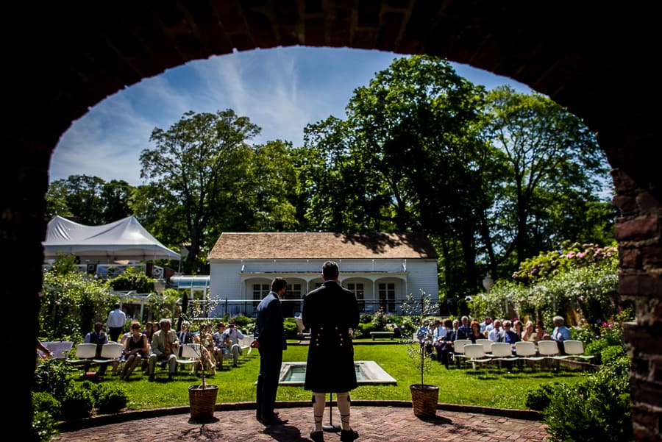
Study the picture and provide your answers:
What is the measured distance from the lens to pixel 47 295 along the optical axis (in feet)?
49.2

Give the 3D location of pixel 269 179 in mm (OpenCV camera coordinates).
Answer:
(-5688, -3814, 40625)

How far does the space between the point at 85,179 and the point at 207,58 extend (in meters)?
72.7

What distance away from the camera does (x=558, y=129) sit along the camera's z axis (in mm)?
34438

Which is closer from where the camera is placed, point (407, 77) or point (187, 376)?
point (187, 376)

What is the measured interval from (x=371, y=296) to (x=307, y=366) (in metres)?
26.5

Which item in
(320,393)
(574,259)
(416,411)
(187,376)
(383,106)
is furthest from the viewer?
(383,106)

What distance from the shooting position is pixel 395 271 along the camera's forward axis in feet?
104

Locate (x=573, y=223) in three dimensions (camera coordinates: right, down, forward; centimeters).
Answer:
(2049, 25, 3709)

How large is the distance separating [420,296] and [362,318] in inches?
307

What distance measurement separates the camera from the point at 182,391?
8.82m

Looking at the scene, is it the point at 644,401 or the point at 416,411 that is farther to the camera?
the point at 416,411

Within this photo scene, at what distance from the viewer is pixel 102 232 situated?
79.1 feet

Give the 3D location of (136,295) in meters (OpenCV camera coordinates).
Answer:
(-8.68, 3.32, 19.58)

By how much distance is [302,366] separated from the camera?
12.0 metres

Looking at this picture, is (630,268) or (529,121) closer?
(630,268)

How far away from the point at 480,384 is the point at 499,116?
31.1 metres

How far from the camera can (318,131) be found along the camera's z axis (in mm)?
38156

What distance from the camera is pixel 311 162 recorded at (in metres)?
37.1

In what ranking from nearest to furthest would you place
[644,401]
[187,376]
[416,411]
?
[644,401]
[416,411]
[187,376]

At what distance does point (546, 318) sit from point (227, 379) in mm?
12462

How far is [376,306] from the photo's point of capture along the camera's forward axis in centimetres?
2958

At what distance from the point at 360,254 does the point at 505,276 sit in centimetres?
1806
